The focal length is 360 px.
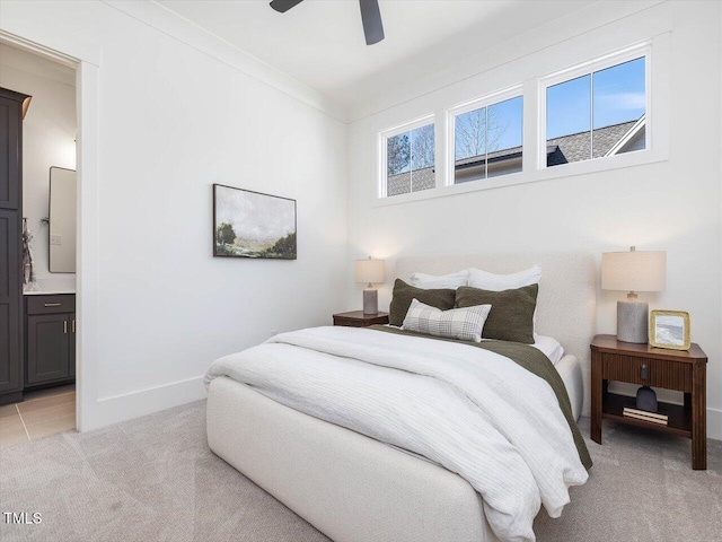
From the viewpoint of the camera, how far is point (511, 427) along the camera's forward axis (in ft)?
4.15

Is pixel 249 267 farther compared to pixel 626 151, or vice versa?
pixel 249 267

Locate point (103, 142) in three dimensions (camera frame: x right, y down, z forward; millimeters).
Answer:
(-1778, -883, 2459)

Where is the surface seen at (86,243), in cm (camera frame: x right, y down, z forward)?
(-182, -18, 237)

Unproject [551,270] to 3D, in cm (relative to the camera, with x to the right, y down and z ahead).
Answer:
(149, 0, 280)

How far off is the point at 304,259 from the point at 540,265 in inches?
91.3

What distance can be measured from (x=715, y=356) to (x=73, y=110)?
19.1ft

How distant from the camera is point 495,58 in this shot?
318 centimetres

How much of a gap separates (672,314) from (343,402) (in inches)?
83.6

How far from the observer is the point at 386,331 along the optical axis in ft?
8.53

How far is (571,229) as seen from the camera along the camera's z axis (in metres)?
2.84

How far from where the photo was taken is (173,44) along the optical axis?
9.27 feet

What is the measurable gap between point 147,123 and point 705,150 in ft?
12.7

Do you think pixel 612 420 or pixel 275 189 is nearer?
pixel 612 420

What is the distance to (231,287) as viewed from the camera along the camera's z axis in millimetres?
3238

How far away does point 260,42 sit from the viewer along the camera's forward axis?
10.2 feet

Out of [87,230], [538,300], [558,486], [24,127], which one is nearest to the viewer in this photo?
[558,486]

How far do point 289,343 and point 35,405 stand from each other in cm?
237

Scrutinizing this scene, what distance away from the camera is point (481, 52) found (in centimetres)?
324

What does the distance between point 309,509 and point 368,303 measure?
2.40 metres

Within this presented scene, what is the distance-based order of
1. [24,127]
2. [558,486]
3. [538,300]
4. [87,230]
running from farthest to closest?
[24,127] → [538,300] → [87,230] → [558,486]

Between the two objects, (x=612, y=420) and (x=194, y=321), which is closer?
(x=612, y=420)

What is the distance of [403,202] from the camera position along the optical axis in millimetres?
3871
